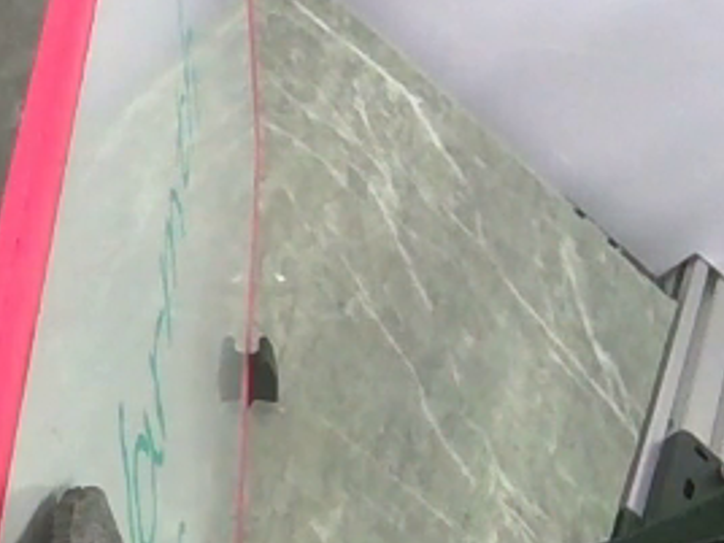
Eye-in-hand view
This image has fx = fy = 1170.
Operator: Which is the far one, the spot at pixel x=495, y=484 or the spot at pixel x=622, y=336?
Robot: the spot at pixel x=622, y=336
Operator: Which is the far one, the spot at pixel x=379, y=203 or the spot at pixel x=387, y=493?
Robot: the spot at pixel x=379, y=203
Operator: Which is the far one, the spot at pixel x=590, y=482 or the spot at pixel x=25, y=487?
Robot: the spot at pixel x=590, y=482
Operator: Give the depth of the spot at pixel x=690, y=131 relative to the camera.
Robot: 827 mm
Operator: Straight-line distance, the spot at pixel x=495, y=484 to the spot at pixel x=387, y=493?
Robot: 74 mm
